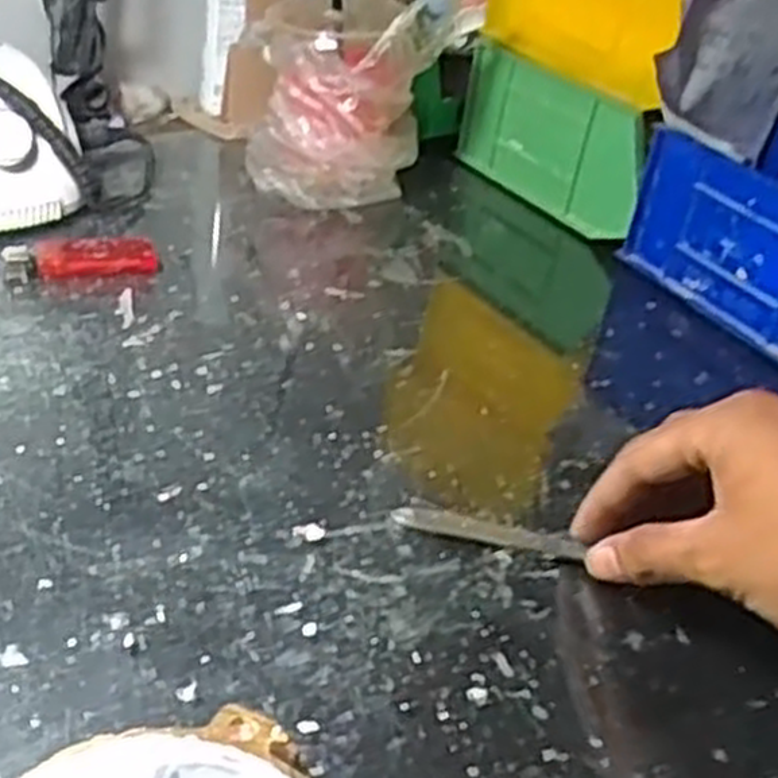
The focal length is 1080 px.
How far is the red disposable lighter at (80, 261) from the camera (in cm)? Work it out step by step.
Edges: (3, 266), (159, 255)
True size ≈ 8.5 cm
Size in pixels = sqrt((159 - 3)^2 + (266 - 255)^2) = 156 px
Distance = focal length * true size / size in pixels = 1080 * 8.5 / 156 = 58.8 cm
